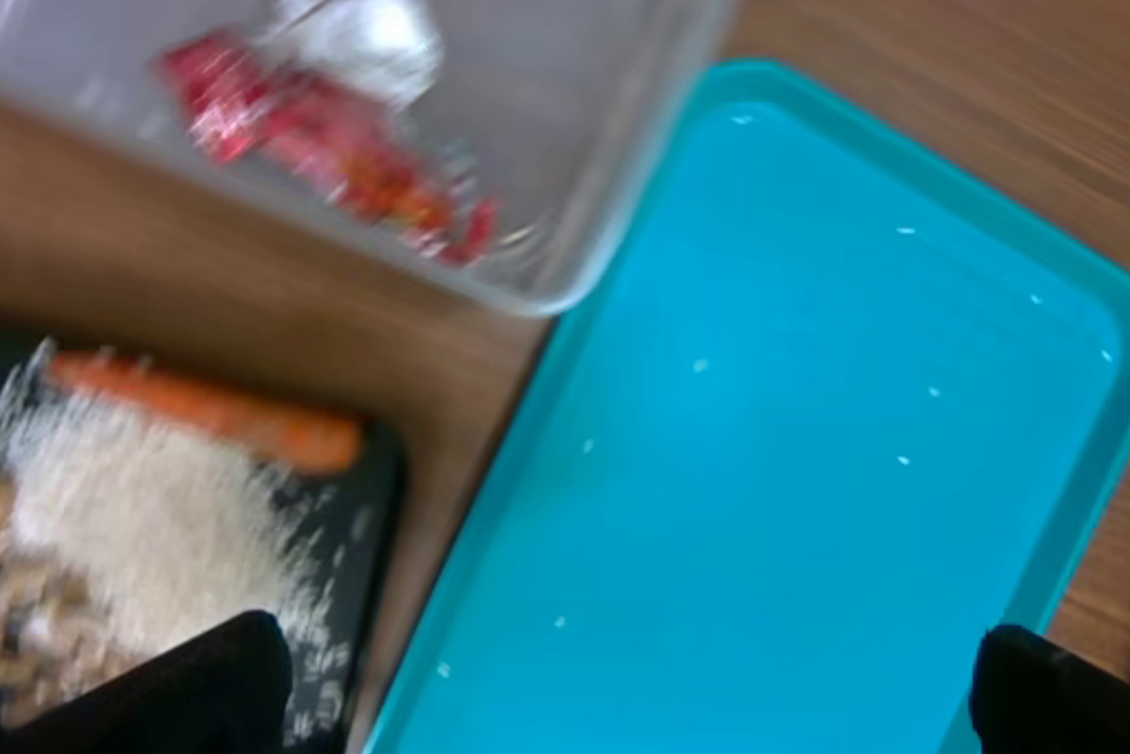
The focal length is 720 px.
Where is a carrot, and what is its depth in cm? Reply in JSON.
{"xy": [304, 437], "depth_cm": 29.5}
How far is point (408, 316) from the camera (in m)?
0.326
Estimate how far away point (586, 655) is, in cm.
35.1
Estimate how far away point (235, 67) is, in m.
0.262
